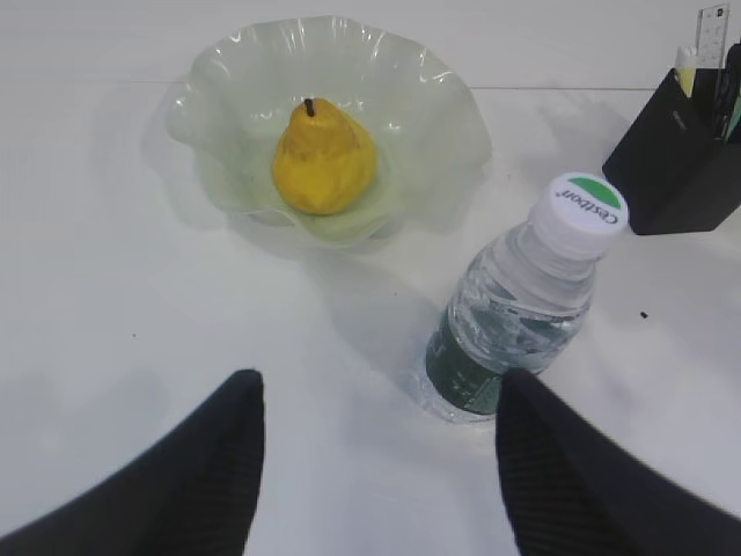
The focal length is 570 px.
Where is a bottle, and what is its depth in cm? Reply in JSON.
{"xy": [521, 301], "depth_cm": 24.2}
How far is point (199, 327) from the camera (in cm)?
35.2
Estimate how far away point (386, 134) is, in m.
0.46
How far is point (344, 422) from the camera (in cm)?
33.2
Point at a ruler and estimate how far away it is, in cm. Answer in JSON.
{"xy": [709, 26], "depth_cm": 38.9}
